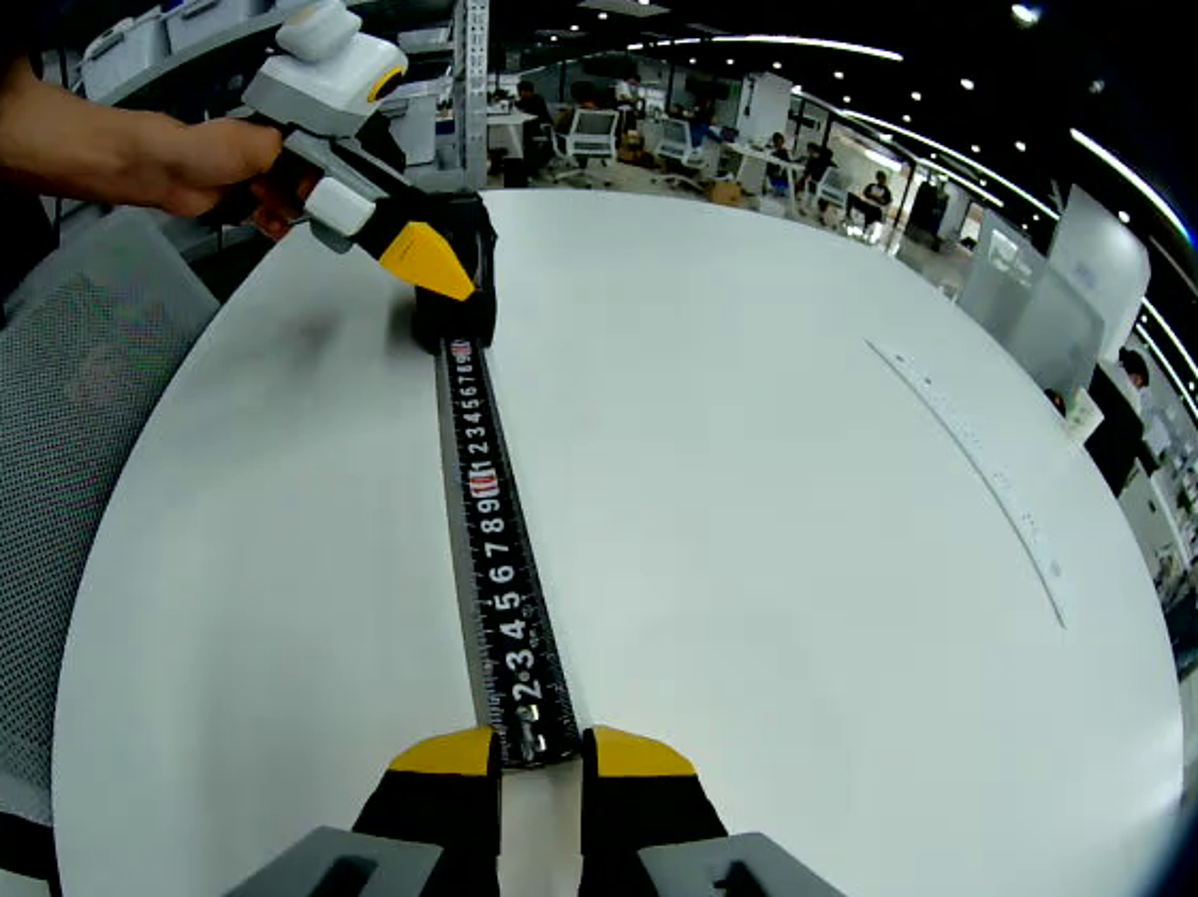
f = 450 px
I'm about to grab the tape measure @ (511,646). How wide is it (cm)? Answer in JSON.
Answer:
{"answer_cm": 2.6}
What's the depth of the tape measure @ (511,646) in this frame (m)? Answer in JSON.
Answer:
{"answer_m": 0.124}
